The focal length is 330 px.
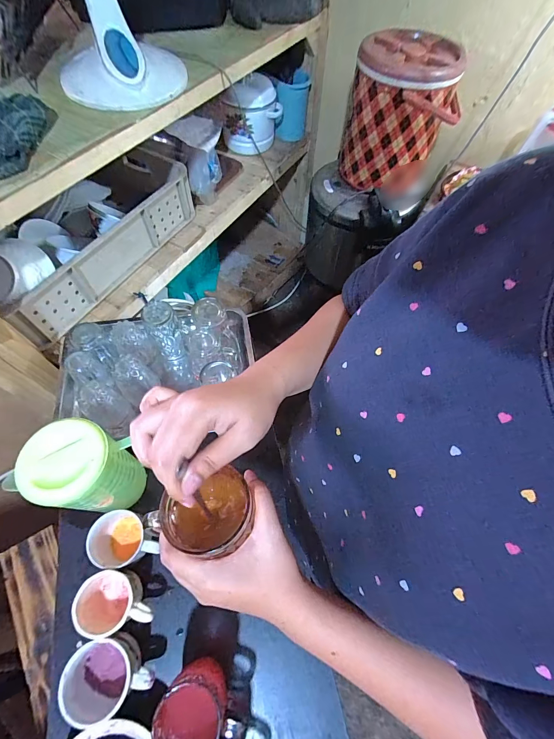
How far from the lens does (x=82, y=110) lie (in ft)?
2.055

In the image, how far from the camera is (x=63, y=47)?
71.5cm

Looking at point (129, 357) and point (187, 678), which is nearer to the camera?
point (187, 678)

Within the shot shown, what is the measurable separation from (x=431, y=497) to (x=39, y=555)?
0.739 metres

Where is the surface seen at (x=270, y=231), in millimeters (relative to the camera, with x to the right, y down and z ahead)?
(-34, -706, 1672)

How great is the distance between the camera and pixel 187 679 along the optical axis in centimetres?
39.3

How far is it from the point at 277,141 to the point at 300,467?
1190 mm

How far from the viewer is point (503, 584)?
17.7 cm

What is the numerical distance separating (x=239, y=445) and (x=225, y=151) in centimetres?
115.7

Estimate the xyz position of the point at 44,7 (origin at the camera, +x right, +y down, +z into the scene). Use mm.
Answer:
(-497, -774, 700)

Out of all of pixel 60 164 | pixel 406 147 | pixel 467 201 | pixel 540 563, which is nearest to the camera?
pixel 540 563

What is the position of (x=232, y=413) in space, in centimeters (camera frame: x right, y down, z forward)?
(-3.5, 3.4, 25.2)

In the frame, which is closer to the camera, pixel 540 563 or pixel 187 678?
pixel 540 563

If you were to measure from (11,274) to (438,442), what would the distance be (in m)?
0.809

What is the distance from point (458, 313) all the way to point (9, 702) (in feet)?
3.167

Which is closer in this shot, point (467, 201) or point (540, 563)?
point (540, 563)

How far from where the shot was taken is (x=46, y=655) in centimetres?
56.1

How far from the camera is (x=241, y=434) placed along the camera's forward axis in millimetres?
259

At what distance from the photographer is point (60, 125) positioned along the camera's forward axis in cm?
59.1

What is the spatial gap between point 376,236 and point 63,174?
32.85 inches

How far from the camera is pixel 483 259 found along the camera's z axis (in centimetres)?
21.1

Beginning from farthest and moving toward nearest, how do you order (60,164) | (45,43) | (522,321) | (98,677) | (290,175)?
(290,175)
(45,43)
(60,164)
(98,677)
(522,321)

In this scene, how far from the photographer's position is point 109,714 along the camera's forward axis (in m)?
0.412
